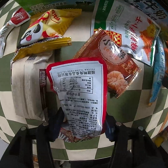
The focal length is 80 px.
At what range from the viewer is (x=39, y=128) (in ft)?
0.202

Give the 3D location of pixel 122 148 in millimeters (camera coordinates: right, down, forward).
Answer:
(30, 49, 40)

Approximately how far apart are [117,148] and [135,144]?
0.025m

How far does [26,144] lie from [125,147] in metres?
0.083

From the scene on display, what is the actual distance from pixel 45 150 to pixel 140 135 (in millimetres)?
84

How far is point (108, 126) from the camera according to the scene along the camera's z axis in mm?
73

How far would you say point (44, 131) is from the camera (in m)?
0.059

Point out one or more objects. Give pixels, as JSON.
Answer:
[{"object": "yellow panda packet", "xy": [45, 29]}, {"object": "red-edged white pouch", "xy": [80, 85]}, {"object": "beige biscuit pack", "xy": [28, 84]}, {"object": "silver sachet", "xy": [3, 34]}, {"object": "brown-red packet", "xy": [113, 58]}]

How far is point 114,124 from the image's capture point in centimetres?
7.6

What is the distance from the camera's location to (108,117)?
0.289ft

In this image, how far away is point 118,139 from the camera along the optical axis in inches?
2.01

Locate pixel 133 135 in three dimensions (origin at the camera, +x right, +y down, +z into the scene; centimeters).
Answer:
(5.3, 5.3, 5.8)

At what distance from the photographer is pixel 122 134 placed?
0.187ft

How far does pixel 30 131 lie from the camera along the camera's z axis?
0.058 m
